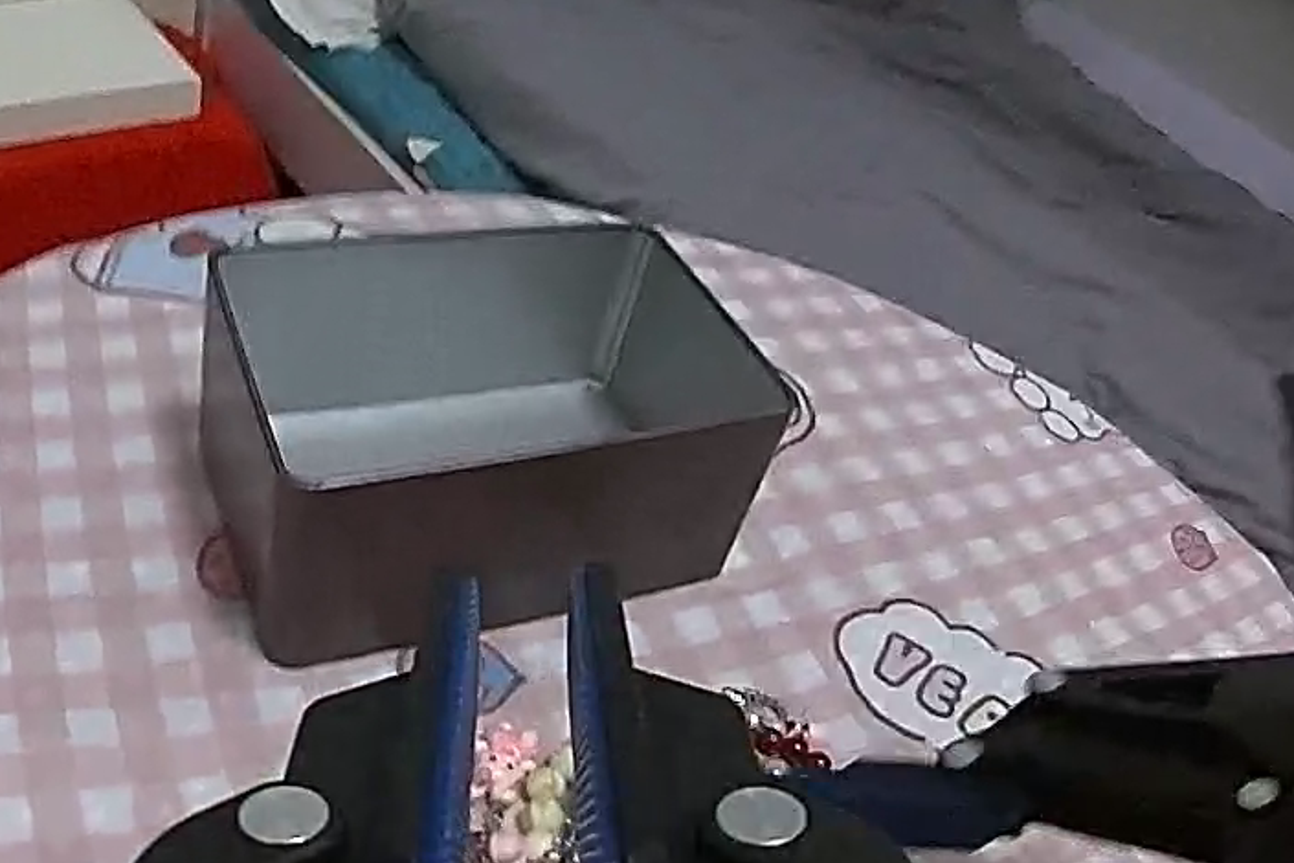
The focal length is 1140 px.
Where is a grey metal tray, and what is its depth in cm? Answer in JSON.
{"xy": [518, 403], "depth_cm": 37.8}
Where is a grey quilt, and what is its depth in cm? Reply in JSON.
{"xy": [825, 89], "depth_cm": 119.9}
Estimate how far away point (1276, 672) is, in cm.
18.6
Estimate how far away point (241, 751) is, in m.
0.251
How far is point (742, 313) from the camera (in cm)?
45.7
